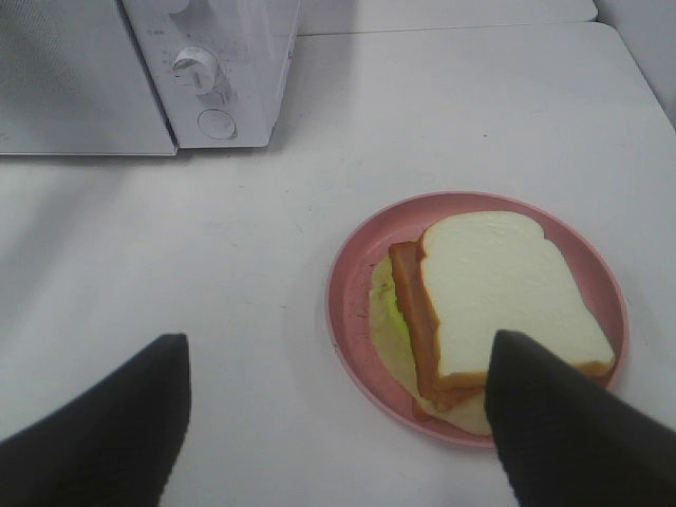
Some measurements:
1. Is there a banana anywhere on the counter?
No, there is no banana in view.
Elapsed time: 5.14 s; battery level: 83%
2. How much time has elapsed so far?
The elapsed time is 5.14 s.
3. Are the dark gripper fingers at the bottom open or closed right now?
The gripper is open, with a wide gap between its fingers.
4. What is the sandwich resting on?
A round pink plate
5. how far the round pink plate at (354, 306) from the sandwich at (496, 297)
11.0 centimeters.
